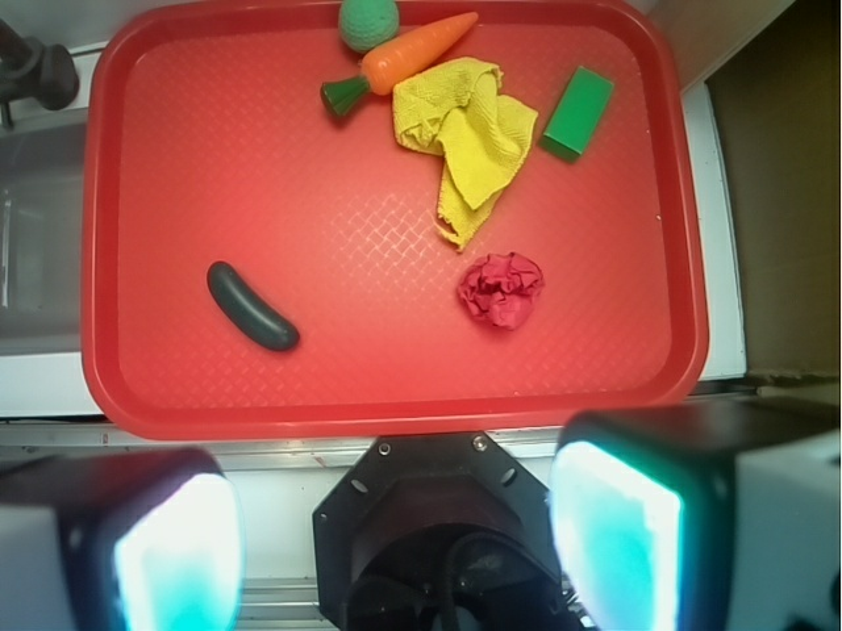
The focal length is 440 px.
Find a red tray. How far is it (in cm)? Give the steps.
Location: (395, 381)
Edge pixels: (84, 220), (696, 220)
Apparent span = 696 - 84 = 612 px
Actual span ≈ 40.9 cm
Distance = focal length * actual span / apparent span = 440 * 40.9 / 612 = 29.4 cm
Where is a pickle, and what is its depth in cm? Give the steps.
Location: (251, 305)
Edge pixels: (208, 272), (288, 348)
Apparent span = sqrt((288 - 208)^2 + (348 - 272)^2) = 110 px
Actual span ≈ 6.8 cm
Distance = focal length * actual span / apparent span = 440 * 6.8 / 110 = 27.2 cm
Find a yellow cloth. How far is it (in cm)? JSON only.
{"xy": [469, 130], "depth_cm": 27.5}
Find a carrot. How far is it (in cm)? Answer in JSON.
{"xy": [401, 61], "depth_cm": 27.2}
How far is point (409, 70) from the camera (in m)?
0.276
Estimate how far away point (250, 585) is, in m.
0.278
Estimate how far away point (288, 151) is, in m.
0.292
